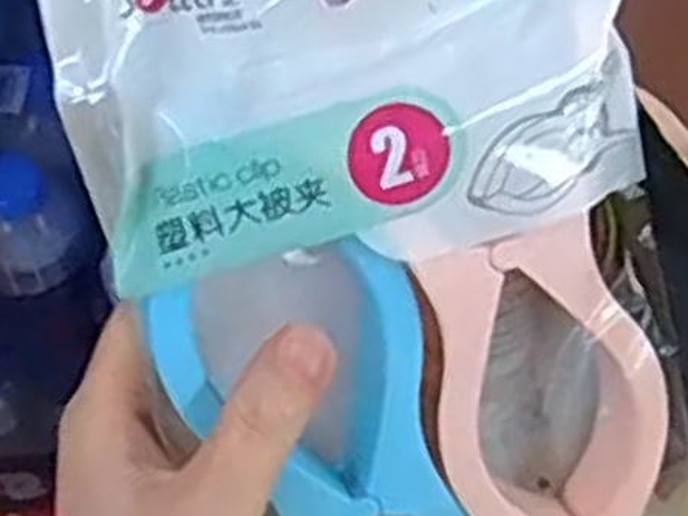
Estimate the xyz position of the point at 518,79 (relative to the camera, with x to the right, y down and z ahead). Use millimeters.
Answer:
(40, -41, 276)

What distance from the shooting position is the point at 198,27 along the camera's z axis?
271 mm

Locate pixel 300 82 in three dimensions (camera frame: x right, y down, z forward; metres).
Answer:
(-0.010, -0.039, 0.273)

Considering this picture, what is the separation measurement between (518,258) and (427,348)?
0.032 meters

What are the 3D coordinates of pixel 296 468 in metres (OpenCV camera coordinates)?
(-0.012, 0.053, 0.304)

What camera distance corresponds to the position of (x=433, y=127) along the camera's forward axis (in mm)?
274

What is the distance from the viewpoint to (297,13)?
266mm

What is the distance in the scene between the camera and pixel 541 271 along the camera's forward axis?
29.6 cm

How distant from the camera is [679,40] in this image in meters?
0.672

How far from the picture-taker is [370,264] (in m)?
0.288

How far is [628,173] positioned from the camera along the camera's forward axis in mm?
295

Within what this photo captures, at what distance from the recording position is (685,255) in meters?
0.300

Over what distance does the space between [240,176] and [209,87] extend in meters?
0.022

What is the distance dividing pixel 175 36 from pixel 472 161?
0.237ft

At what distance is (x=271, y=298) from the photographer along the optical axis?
0.321 metres
